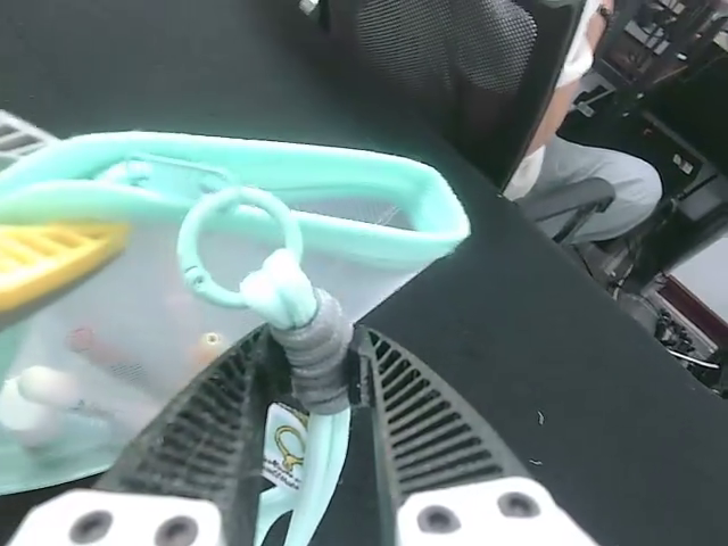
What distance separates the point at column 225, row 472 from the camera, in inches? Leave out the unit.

3.3

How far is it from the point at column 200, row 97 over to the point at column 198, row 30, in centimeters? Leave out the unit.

9.5

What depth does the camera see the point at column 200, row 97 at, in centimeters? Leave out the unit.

44.3

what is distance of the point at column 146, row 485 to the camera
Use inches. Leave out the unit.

3.1

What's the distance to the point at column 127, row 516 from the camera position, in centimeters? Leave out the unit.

7.0

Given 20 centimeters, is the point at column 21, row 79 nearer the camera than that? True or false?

False.

